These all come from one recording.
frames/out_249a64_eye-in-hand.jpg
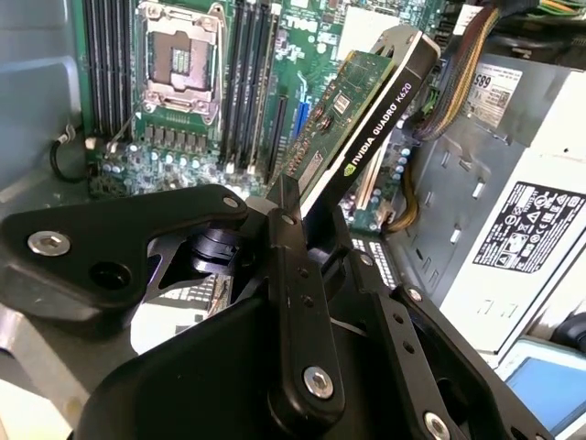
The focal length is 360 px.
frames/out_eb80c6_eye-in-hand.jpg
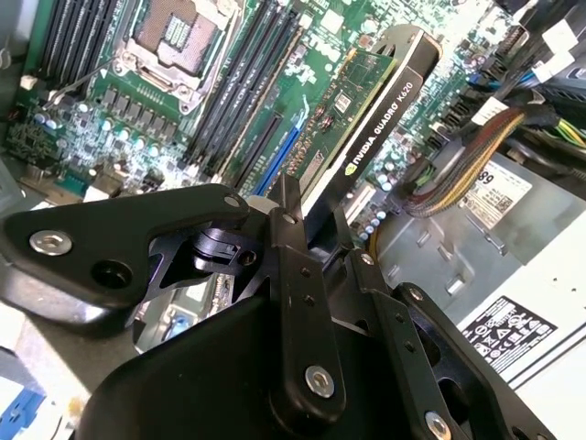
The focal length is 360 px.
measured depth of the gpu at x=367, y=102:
123 millimetres
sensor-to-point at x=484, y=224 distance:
242 millimetres
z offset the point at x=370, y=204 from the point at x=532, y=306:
122 millimetres
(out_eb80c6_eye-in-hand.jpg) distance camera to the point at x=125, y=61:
275 millimetres
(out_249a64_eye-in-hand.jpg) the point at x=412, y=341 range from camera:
84 millimetres
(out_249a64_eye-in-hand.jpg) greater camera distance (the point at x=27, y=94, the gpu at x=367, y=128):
the point at x=27, y=94
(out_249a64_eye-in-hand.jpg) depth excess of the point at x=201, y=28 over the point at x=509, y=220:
69 millimetres
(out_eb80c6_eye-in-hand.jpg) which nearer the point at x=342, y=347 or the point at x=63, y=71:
the point at x=342, y=347
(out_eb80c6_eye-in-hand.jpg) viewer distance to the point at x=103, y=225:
75 millimetres
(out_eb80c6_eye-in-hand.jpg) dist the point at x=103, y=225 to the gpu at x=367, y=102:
91 millimetres
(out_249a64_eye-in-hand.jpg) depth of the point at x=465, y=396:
85 millimetres
